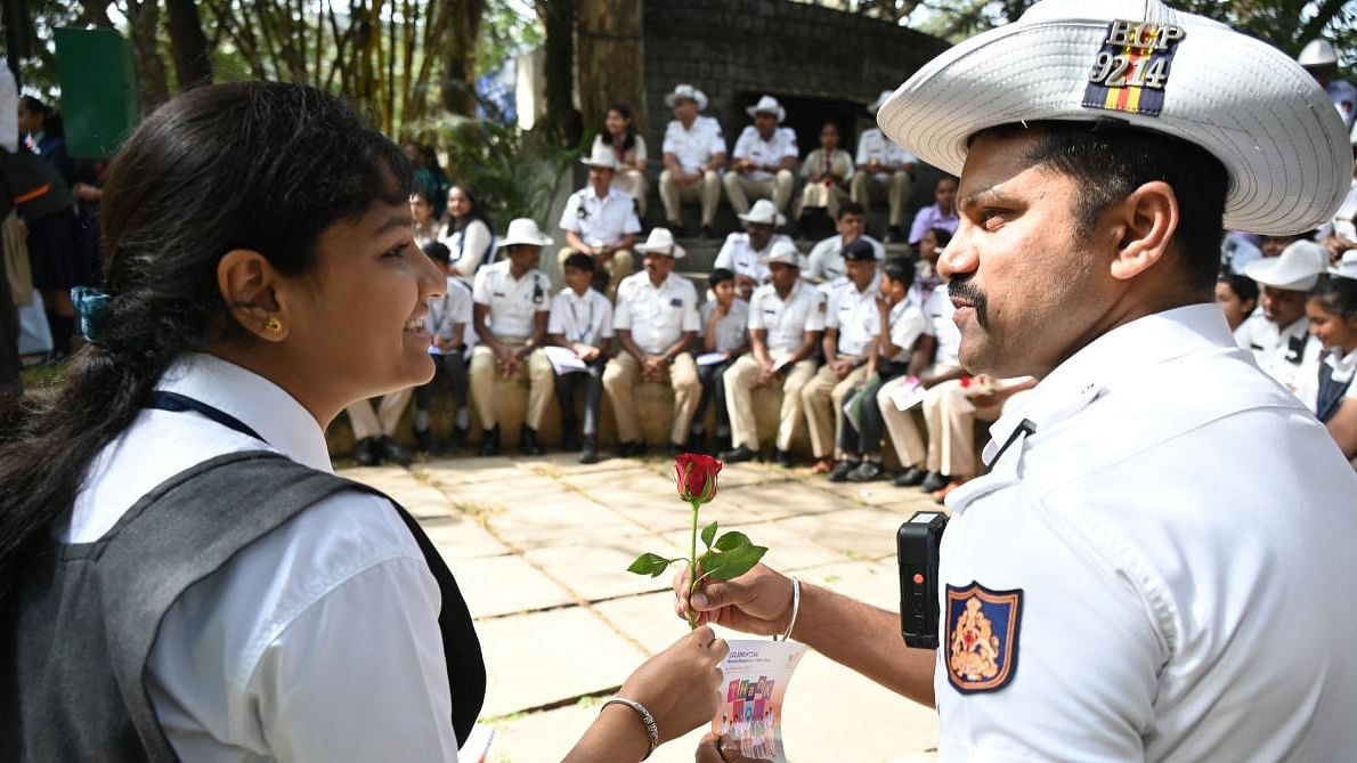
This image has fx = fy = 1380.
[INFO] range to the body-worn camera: 105.7 cm
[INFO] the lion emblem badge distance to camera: 85.3 cm
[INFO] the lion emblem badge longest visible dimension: 6.5 cm
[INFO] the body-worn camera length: 10.4 cm
